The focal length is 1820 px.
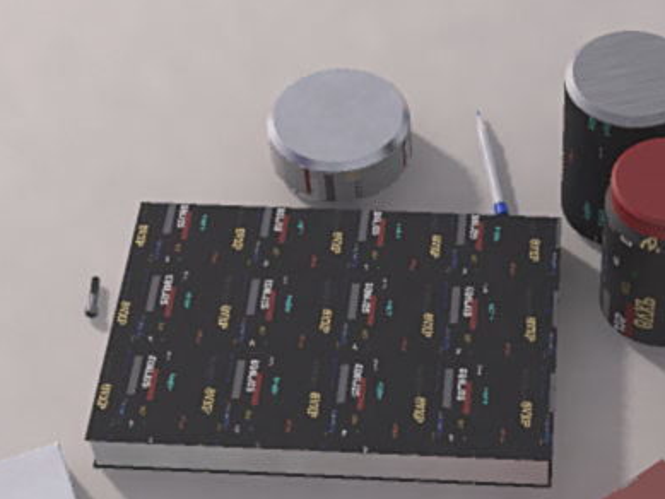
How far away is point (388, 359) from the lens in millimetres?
972

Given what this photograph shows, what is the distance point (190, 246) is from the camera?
1033 mm

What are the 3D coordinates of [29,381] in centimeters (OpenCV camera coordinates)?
(-16.5, 7.3, 101.3)

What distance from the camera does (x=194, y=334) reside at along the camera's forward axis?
0.993 metres

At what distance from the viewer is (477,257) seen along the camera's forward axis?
101.2 cm

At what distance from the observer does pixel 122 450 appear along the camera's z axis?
96.0cm

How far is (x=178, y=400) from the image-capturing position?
96.5 cm

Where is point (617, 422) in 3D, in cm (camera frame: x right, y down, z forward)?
(15.2, 9.3, 96.5)

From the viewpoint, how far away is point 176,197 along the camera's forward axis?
1093 mm

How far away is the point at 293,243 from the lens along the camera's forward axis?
1029 millimetres

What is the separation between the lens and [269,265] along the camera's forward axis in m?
1.020

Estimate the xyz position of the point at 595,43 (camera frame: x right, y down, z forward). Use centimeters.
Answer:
(14.5, -11.3, 99.5)
